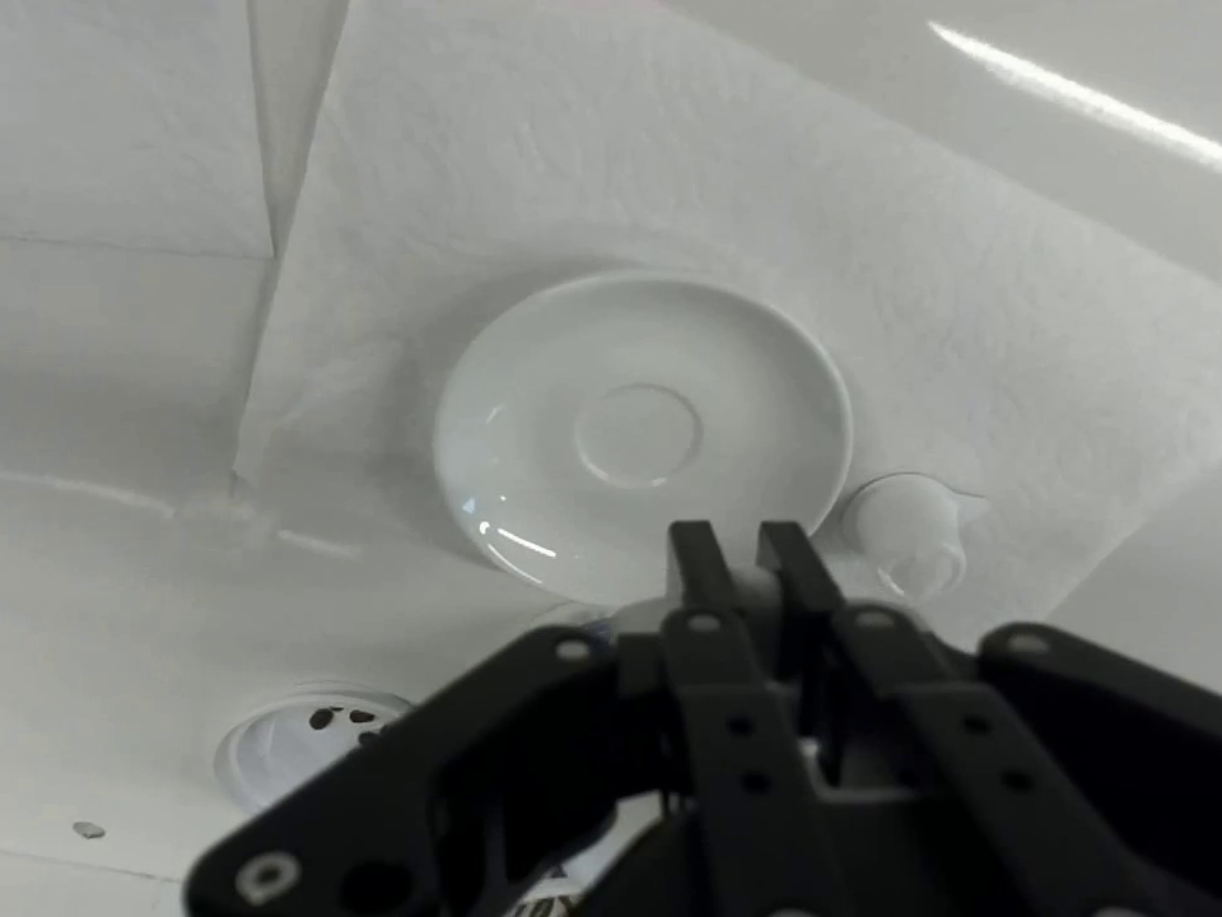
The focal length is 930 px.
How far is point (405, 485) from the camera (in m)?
0.30
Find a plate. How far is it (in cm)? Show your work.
Position in the image: (639, 344)
Endpoints: (448, 507), (820, 349)
Span in pixels = √((820 - 448)² + (507 - 349)²) = 404 px
Physical span ≈ 12.2 cm
Depth = focal length × physical span / span in pixels = 930 × 12.2 / 404 = 28.1 cm
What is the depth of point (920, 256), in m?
0.25
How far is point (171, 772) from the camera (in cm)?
40.4
